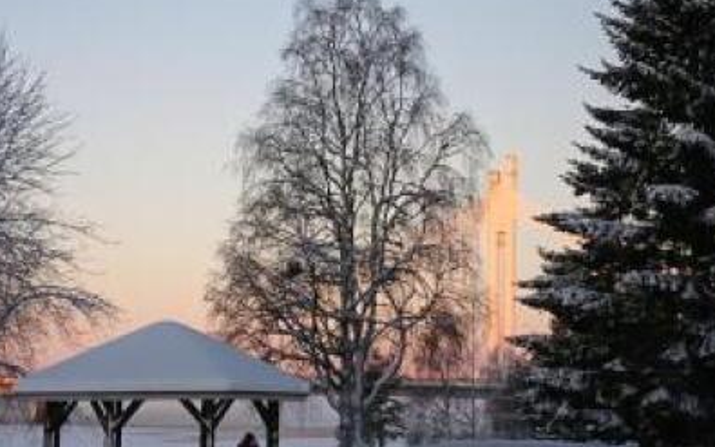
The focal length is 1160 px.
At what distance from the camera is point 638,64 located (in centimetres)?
2251

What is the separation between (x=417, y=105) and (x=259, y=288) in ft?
21.4

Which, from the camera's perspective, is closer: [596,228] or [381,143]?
[596,228]

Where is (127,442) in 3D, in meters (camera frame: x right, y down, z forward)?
(-12.83, 12.24, 65.78)

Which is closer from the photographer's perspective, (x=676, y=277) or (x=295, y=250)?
(x=676, y=277)

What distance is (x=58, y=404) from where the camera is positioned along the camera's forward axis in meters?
22.2

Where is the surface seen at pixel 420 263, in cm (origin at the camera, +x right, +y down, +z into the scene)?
(167, 105, 3070)

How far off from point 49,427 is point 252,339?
32.1 ft

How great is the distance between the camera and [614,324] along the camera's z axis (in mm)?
21859

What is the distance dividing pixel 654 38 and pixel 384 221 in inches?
406

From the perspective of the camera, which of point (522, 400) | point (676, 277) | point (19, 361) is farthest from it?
point (522, 400)

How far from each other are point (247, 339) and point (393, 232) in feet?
15.9

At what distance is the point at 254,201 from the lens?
101 ft

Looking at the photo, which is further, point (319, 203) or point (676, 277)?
point (319, 203)

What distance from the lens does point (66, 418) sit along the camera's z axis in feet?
73.0

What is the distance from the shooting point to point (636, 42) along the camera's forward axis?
2314 centimetres

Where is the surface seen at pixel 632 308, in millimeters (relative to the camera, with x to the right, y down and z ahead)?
(5089, 1574, 21424)

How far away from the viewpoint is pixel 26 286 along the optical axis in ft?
86.2

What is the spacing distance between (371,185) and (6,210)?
371 inches

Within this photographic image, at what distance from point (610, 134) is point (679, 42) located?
2227mm

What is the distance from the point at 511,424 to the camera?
6832 centimetres

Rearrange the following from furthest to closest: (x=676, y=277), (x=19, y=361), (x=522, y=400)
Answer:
(x=522, y=400) > (x=19, y=361) > (x=676, y=277)

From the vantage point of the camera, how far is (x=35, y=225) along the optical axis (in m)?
26.9
